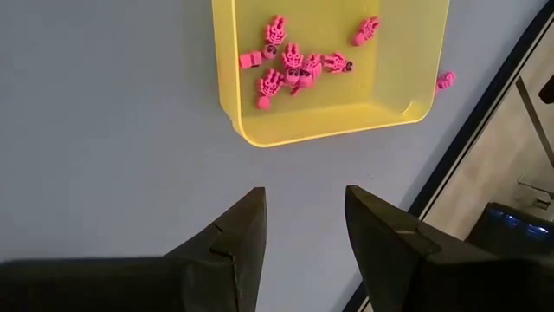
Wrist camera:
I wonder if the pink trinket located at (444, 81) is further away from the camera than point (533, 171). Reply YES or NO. NO
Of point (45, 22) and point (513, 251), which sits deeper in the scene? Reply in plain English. Point (513, 251) is the more distant one.
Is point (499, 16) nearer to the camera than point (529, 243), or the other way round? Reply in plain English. Looks like point (499, 16).
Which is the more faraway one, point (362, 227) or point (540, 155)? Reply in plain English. The more distant is point (540, 155).
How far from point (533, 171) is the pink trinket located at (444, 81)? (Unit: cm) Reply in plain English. I'd say 309 cm.
